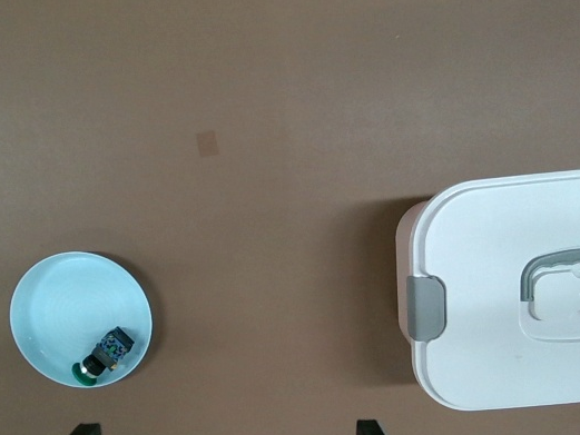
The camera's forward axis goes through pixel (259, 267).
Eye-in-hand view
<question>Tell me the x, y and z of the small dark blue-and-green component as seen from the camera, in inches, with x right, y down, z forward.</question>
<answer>-7.7, 4.3, 21.9</answer>
